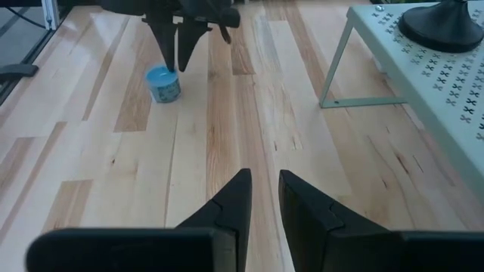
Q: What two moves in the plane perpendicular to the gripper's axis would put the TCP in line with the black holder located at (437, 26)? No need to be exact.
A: The gripper should go 16 centimeters to the right and 7 centimeters up.
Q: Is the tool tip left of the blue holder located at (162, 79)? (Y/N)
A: N
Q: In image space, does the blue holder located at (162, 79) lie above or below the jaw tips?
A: In the frame, the blue holder located at (162, 79) is above the jaw tips.
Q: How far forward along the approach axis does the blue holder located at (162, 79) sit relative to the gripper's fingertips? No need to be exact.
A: Something like 27 centimeters.
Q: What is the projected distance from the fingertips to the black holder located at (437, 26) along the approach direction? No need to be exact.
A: I'd say 14 centimeters.
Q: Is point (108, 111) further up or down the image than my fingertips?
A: Point (108, 111) is further up in the image.
